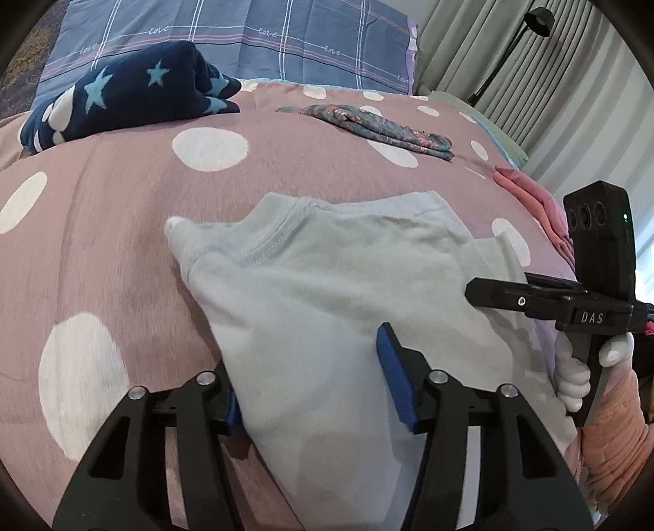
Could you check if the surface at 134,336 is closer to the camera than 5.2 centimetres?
Nope.
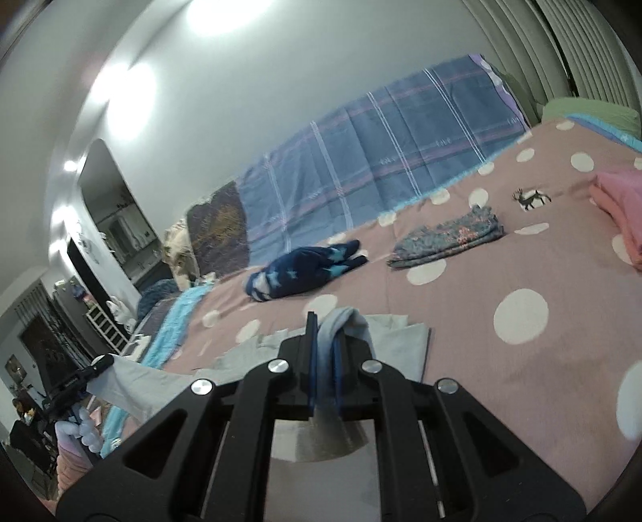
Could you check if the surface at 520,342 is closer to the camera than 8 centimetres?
Nope.
